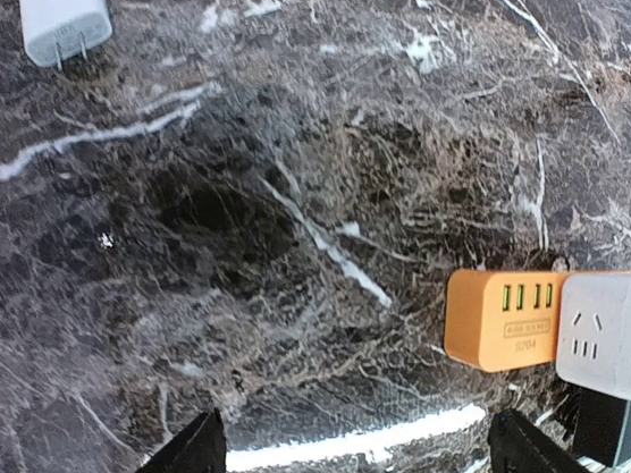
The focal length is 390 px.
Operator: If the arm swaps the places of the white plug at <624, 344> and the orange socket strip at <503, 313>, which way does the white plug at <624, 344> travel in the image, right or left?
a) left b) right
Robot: a
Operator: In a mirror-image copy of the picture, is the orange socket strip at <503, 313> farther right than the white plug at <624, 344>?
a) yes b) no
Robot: a
